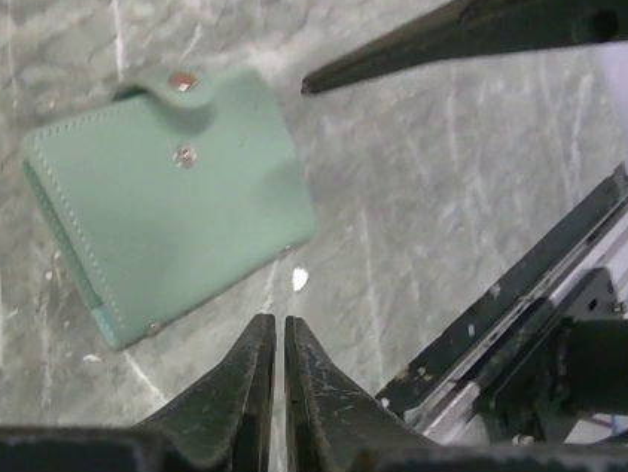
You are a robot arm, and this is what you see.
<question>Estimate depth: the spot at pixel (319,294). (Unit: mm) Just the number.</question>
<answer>279</answer>
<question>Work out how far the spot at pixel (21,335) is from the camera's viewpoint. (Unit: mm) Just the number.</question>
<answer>189</answer>
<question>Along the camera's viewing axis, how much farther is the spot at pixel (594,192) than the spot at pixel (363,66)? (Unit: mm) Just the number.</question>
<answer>337</answer>
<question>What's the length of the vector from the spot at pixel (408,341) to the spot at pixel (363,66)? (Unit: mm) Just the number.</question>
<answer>182</answer>
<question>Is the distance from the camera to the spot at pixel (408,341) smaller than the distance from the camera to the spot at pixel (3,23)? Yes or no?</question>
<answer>No.</answer>
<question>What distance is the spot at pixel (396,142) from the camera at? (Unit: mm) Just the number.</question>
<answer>336</answer>
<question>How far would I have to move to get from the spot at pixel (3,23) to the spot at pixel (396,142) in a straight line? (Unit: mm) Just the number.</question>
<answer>207</answer>
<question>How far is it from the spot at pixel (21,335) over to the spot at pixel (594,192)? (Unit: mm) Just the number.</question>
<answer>471</answer>
